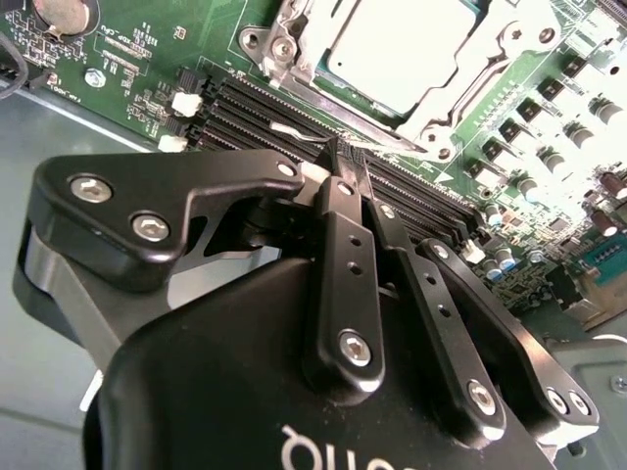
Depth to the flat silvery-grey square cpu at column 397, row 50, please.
14.3 cm
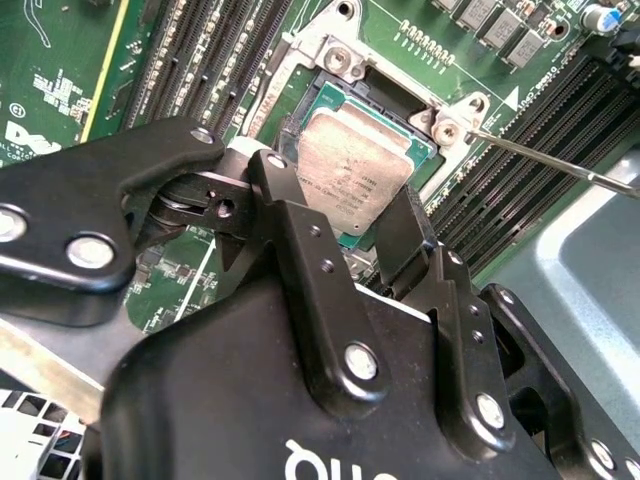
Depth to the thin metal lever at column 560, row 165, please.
10.6 cm
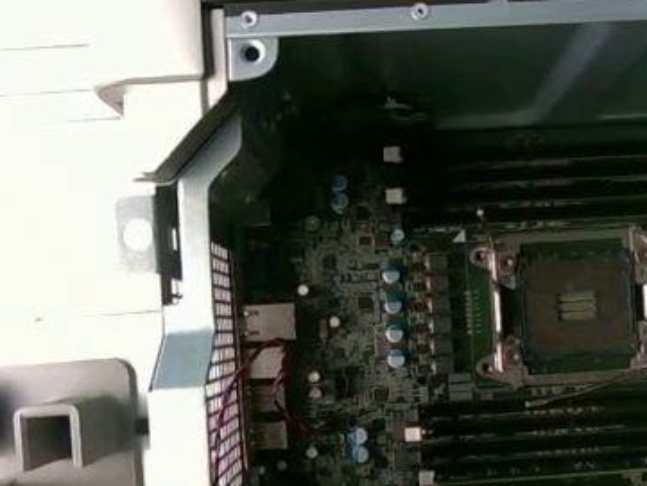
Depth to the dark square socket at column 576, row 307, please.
34.3 cm
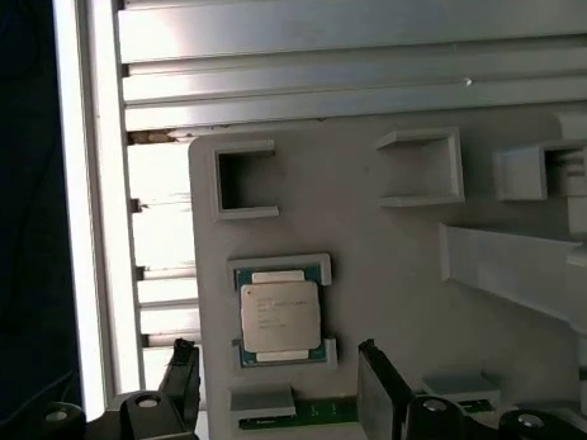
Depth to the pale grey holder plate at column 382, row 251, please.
29.5 cm
